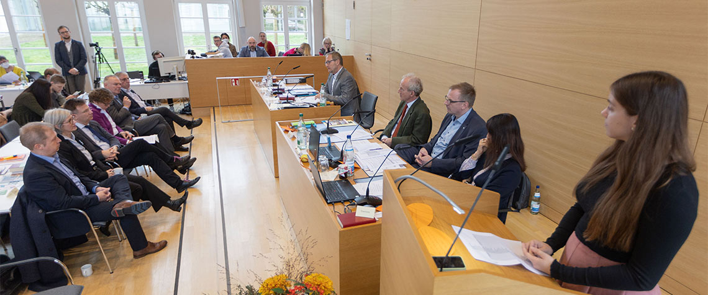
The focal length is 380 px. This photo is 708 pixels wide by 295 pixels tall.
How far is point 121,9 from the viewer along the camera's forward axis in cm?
880

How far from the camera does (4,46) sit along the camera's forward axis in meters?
8.37

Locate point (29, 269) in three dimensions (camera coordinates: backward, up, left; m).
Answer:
(-2.50, -0.81, 2.16)

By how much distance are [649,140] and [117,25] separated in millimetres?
10482

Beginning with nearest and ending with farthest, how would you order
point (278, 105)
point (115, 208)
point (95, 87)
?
point (115, 208), point (278, 105), point (95, 87)

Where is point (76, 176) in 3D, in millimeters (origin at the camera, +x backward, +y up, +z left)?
(-2939, -226, 2175)

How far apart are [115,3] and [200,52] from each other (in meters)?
2.08

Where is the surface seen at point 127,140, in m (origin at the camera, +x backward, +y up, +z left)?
(-4.25, 0.07, 2.57)

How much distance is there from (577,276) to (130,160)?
4.17 meters

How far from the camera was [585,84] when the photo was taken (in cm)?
297

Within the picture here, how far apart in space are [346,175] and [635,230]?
71.1 inches

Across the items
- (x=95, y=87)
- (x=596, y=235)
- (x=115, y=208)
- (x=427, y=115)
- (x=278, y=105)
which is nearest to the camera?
(x=596, y=235)

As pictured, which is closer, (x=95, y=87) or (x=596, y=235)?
(x=596, y=235)

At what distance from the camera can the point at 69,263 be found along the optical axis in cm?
295

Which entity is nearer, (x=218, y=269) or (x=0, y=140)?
(x=218, y=269)

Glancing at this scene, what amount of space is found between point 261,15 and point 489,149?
914 centimetres

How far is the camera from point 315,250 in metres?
2.60

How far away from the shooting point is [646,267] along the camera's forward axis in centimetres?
106

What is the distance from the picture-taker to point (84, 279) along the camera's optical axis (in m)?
2.79

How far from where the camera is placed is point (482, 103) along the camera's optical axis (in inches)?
166

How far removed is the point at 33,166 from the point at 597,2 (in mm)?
4216

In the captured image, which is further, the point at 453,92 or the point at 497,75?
the point at 497,75

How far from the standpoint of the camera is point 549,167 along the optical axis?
342 centimetres
